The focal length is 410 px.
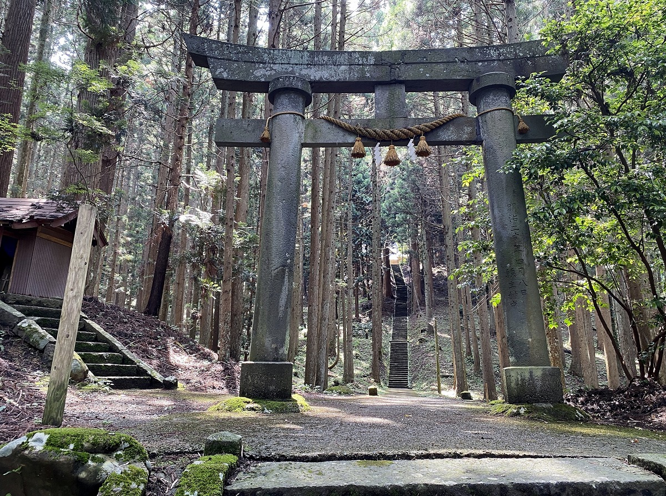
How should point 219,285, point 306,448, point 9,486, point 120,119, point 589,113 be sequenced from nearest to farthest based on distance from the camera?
point 9,486
point 306,448
point 589,113
point 120,119
point 219,285

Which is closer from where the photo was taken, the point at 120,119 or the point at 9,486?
the point at 9,486

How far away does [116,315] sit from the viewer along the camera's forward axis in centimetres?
1040

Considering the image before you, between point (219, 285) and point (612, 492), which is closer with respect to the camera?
point (612, 492)

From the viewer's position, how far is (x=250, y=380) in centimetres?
498

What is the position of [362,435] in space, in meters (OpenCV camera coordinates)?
(0.25, 1.59, 3.47)

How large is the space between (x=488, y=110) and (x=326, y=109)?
1007 centimetres

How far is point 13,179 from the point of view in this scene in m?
27.1

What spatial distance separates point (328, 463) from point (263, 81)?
523 cm

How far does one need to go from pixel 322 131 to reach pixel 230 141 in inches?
52.5

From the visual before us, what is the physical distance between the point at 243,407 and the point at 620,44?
20.2 ft

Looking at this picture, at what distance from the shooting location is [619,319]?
11234 millimetres

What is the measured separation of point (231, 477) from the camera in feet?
7.45

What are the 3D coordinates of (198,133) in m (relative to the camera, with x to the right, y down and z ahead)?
(-8.70, -7.42, 26.61)

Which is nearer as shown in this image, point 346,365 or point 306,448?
point 306,448

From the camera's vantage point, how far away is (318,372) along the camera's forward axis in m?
10.9

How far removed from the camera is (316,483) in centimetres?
217

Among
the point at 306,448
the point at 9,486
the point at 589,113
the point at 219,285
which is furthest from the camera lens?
the point at 219,285

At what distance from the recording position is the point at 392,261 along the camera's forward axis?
41.7 m

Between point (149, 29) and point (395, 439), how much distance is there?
1340cm

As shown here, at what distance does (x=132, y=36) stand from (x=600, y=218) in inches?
550

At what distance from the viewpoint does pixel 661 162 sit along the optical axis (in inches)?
214

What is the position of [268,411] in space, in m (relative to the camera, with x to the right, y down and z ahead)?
(-0.72, 1.83, 4.59)
